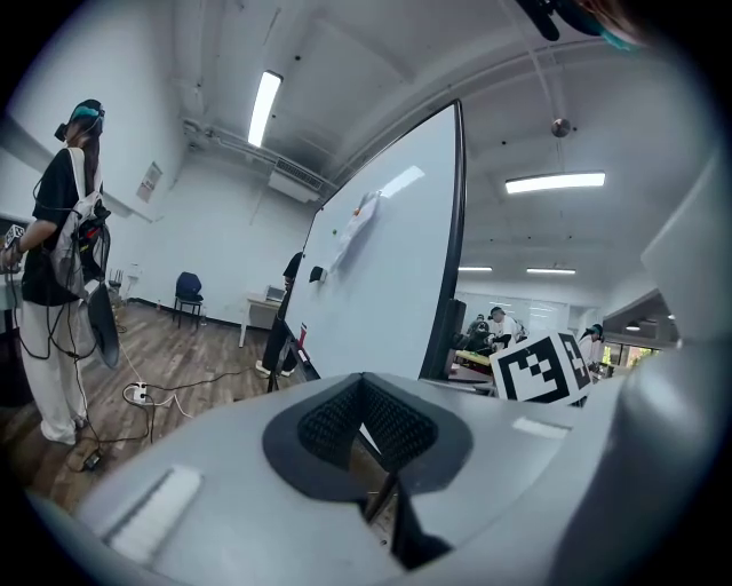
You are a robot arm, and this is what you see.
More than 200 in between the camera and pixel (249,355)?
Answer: No.
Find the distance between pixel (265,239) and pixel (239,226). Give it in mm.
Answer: 555
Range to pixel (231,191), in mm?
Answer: 2439
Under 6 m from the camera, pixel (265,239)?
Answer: Yes.
